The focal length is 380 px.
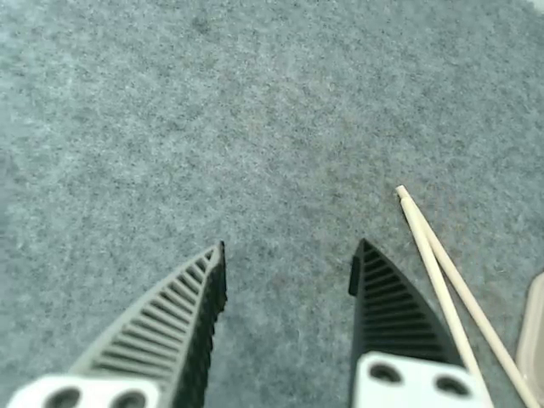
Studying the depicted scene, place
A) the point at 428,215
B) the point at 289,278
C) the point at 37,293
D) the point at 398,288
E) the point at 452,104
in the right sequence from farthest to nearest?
the point at 452,104 > the point at 428,215 > the point at 289,278 > the point at 37,293 > the point at 398,288

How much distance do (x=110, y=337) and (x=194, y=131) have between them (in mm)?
110

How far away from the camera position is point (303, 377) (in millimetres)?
155

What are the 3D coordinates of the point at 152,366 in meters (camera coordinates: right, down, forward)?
(-0.025, 0.034, 0.081)

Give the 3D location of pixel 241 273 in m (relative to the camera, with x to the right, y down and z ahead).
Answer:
(-0.012, 0.028, 0.161)

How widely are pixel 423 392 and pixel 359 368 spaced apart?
0.47 inches

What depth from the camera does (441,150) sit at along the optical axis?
20.8cm

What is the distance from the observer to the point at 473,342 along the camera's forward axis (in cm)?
17.8

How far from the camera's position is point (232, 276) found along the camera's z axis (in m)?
0.160

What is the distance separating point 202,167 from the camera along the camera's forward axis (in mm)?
172

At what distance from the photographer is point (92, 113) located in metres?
0.167

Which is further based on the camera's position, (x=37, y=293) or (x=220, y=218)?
(x=220, y=218)

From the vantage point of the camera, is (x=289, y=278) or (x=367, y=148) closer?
(x=289, y=278)

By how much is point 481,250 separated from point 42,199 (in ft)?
0.664

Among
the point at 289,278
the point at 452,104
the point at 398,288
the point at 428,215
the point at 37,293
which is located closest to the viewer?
the point at 398,288

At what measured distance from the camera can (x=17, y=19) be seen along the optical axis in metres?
0.172

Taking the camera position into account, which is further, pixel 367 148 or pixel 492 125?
pixel 492 125

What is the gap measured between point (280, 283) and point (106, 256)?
7.1cm

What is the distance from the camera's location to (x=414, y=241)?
187 mm

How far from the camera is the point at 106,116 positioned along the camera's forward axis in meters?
0.168

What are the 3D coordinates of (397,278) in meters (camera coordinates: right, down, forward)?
(0.035, 0.020, 0.106)

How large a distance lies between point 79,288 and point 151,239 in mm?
31

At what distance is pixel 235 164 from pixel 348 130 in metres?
0.063
